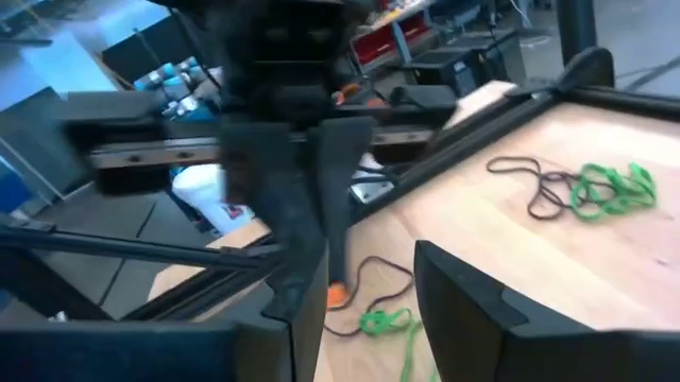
Operator: Out of pixel x=239, y=102 and pixel x=547, y=322, which one is the farther away?
Robot: Pixel x=239, y=102 is the farther one.
Operator: Camera distance of pixel x=544, y=23? No need to be exact.
Robot: I'd say 119 inches.
Operator: am i right that pixel x=463, y=119 is further from camera than pixel x=22, y=34
Yes or no?
Robot: No
Operator: Out of pixel x=513, y=238 and pixel x=325, y=157, which is closer in?
Robot: Pixel x=325, y=157 is nearer the lens.
